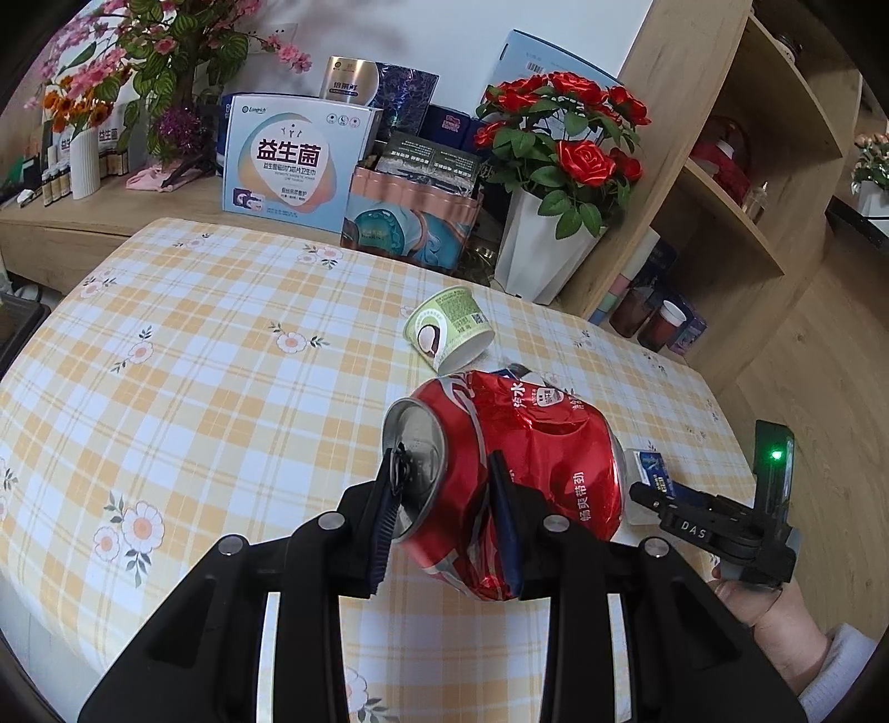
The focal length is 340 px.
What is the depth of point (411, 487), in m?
0.116
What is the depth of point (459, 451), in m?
0.107
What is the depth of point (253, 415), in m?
0.252
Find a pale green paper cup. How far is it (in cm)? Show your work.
Location: (450, 328)
Endpoints: (420, 354), (478, 305)
Size in the image = sqrt((478 - 420)**2 + (354 - 305)**2) = 76 px
Actual size ~ 7.3 cm
Depth = focal length * actual size / size in the image = 340 * 7.3 / 76 = 32.7 cm
